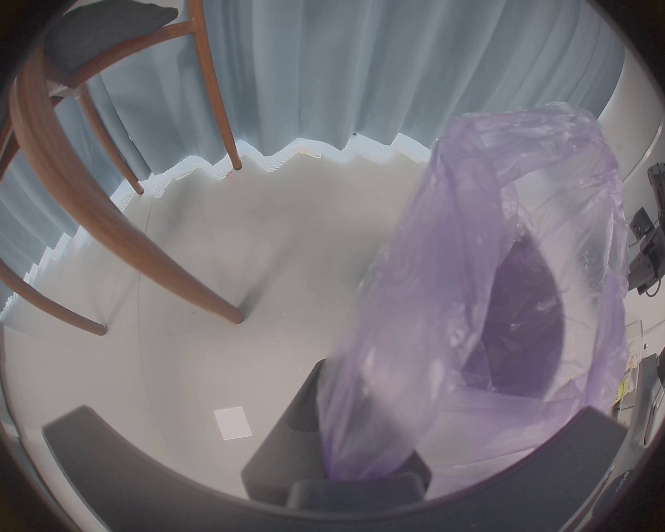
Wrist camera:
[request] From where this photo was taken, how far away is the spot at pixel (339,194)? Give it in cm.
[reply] 44.8 centimetres
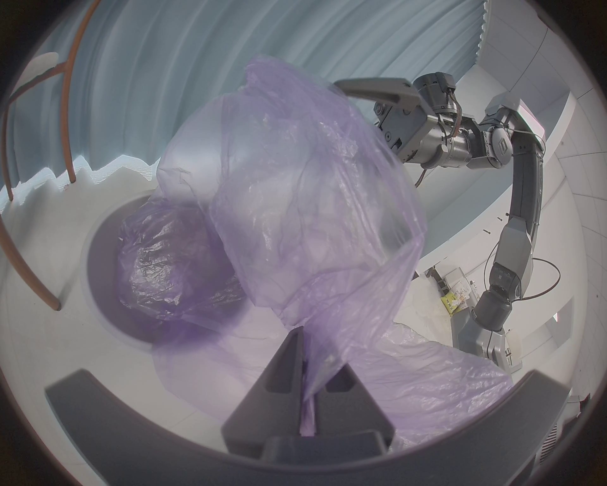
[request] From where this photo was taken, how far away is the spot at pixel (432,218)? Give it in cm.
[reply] 175.7 centimetres
